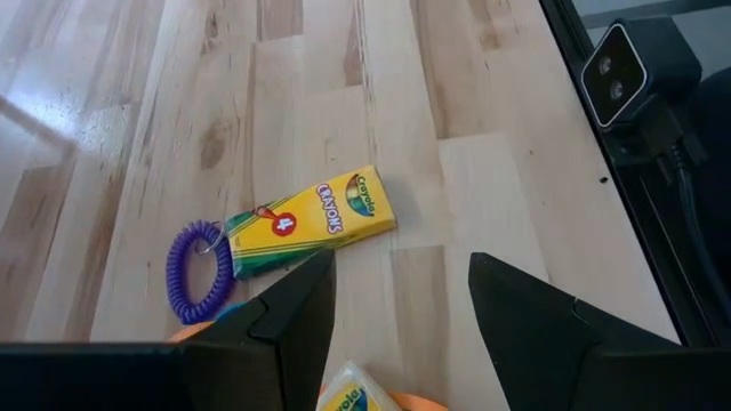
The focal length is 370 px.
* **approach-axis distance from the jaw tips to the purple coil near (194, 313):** 7.7 cm.
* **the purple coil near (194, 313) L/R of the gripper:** Left.
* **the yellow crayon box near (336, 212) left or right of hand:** Left.
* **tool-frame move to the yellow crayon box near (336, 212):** 2.9 cm left, 2.0 cm down and 10.4 cm forward.
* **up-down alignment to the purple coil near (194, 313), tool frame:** 7.1 cm down.
